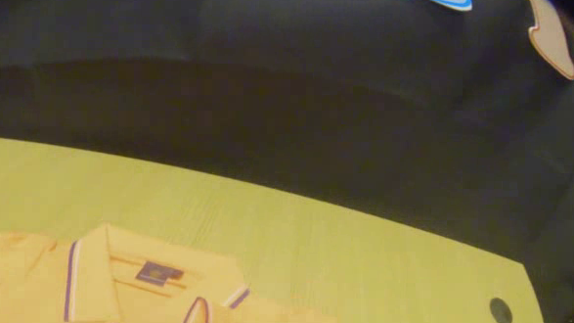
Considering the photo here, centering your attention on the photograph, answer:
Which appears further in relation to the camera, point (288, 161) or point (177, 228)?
point (288, 161)

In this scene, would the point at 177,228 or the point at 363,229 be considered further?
the point at 363,229

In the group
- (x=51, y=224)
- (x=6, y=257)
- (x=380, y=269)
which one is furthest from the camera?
(x=380, y=269)

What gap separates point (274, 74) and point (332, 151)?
13.7cm

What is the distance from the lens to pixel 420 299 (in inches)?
12.31

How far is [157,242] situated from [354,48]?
0.352m

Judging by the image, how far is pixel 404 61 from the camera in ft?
1.225

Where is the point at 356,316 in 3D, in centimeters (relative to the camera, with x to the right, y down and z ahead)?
(7.8, 16.0, 26.7)

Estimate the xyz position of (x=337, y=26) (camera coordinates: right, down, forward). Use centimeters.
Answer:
(7.8, -19.4, 36.5)

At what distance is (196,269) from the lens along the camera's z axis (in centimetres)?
26.6

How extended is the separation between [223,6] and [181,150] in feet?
0.815

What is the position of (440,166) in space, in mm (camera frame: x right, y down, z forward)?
(230, -6, 427)

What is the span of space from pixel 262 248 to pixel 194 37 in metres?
0.314

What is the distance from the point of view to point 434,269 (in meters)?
0.375

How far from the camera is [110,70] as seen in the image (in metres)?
0.401

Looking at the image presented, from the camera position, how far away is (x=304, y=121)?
42.2 cm

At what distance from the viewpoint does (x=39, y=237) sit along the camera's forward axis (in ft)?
0.746

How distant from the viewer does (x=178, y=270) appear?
259 millimetres

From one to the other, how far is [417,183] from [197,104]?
33.6 centimetres

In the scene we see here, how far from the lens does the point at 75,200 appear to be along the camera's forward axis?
0.319 m

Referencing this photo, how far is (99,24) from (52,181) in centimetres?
27.9

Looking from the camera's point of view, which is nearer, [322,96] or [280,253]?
[280,253]

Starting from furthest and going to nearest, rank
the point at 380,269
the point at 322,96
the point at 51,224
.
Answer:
the point at 322,96 → the point at 380,269 → the point at 51,224
